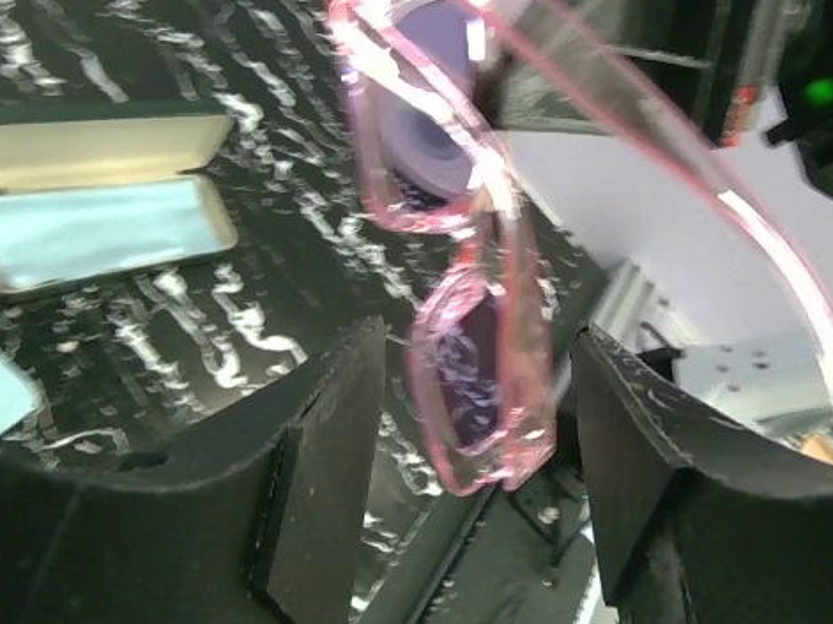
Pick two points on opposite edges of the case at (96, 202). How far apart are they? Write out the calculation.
Actual size ≈ 11.1 cm
Opposite edges: (91, 107), (101, 278)
Size in pixels = √((101 − 91)² + (278 − 107)²) = 171 px
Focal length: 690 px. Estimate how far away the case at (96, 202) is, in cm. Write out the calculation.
Distance = focal length × actual size / size in pixels = 690 × 11.1 / 171 = 44.8 cm
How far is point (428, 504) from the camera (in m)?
0.54
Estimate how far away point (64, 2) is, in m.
0.54
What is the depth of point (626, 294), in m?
0.86
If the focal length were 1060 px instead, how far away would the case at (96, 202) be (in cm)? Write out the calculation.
Distance = focal length × actual size / size in pixels = 1060 × 11.1 / 171 = 68.8 cm
